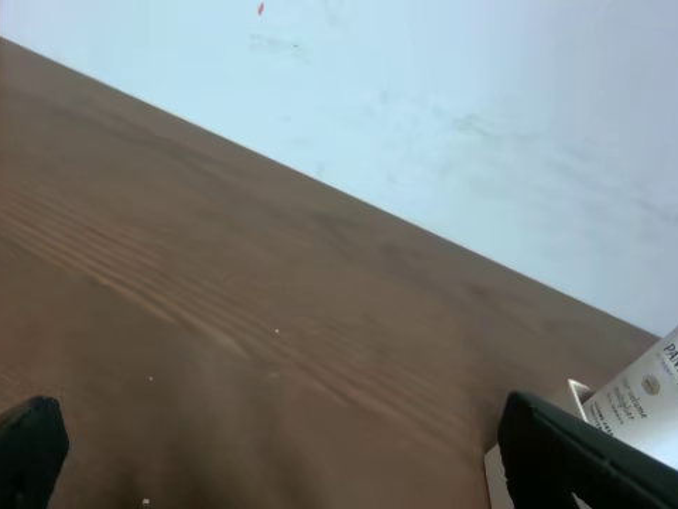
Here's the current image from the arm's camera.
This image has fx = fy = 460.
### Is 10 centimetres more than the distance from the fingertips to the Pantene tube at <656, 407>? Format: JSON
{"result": false}

